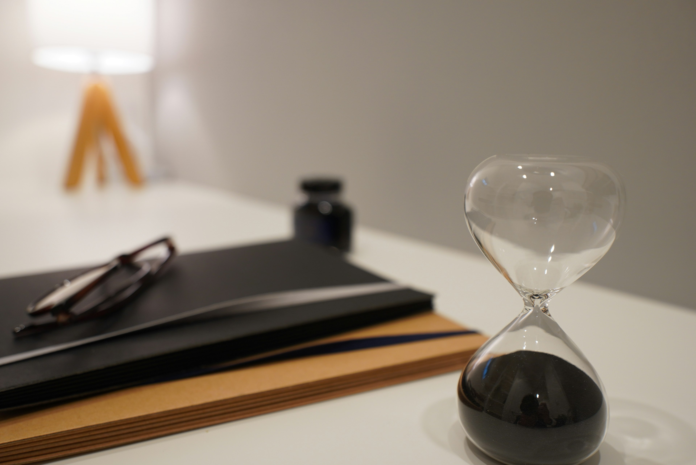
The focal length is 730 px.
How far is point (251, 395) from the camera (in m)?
0.383
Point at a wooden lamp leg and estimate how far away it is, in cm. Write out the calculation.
Pixel: (91, 135)
Edge pixels: (95, 81), (102, 182)
Size in pixels = sqrt((102 - 95)^2 + (182 - 81)^2) = 101 px
Real size: about 18.7 cm
Distance from the camera = focal length * real size / size in pixels = 730 * 18.7 / 101 = 135.2 cm
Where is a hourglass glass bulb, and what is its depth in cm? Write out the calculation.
Pixel: (543, 218)
Edge pixels: (467, 218), (621, 216)
Size in pixels = sqrt((621 - 467)^2 + (218 - 216)^2) = 154 px
Real size: about 6.9 cm
Distance from the camera = focal length * real size / size in pixels = 730 * 6.9 / 154 = 32.7 cm
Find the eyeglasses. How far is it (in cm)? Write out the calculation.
Pixel: (99, 289)
Edge pixels: (15, 332), (175, 248)
Size in pixels = sqrt((175 - 15)^2 + (332 - 248)^2) = 181 px
Real size: about 11.7 cm
Distance from the camera = focal length * real size / size in pixels = 730 * 11.7 / 181 = 47.2 cm
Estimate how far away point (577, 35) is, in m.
0.581
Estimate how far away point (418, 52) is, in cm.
75.4
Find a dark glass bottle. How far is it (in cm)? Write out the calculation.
Pixel: (323, 215)
Edge pixels: (312, 179), (335, 248)
Size in pixels = sqrt((335 - 312)^2 + (248 - 179)^2) = 73 px
Real size: about 7.0 cm
Distance from the camera = focal length * real size / size in pixels = 730 * 7.0 / 73 = 70.0 cm
